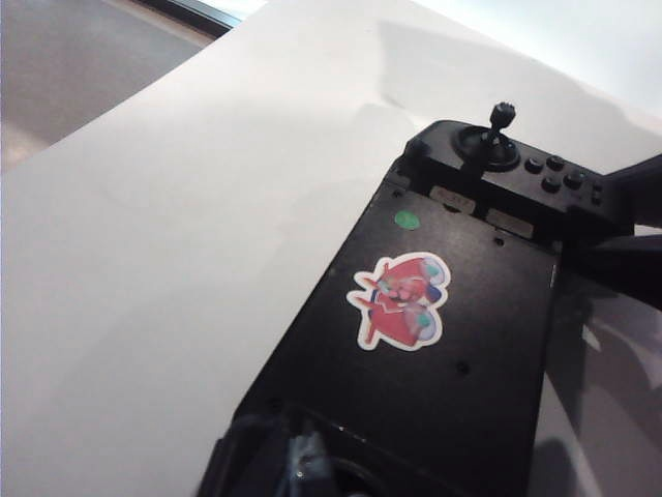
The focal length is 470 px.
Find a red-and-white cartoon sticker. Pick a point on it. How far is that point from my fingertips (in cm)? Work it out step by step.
Where the fingertips would meet: pixel (293, 438), depth ≈ 9.5 cm
Red-and-white cartoon sticker: pixel (400, 297), depth ≈ 16.1 cm
Forward = object depth - fingertip depth = 16.1 - 9.5 = 6.6 cm
Right of the fingertips ≈ 3.0 cm
Down from the fingertips ≈ -2.1 cm
Straight-line distance = √(forward² + right² + down²) = √(6.6² + 3.0² + (-2.1)²) = 7.5 cm
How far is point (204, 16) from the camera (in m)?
1.558
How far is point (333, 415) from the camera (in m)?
0.128
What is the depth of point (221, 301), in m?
0.176
